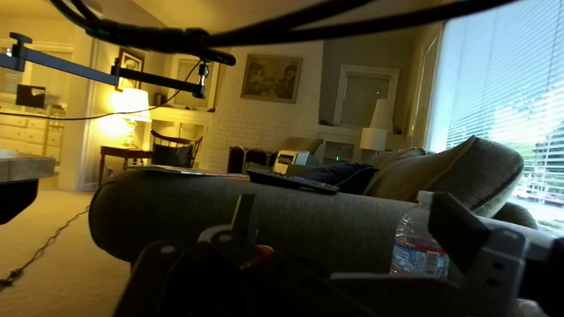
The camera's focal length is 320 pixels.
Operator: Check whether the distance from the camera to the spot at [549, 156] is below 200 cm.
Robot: Yes.
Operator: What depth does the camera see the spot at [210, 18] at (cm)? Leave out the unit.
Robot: 382
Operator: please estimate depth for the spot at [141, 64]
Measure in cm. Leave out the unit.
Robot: 407
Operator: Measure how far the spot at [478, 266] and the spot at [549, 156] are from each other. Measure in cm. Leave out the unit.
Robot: 133
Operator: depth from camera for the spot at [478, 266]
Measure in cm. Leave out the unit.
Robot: 9
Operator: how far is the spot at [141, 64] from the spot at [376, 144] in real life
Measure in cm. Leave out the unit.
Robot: 304
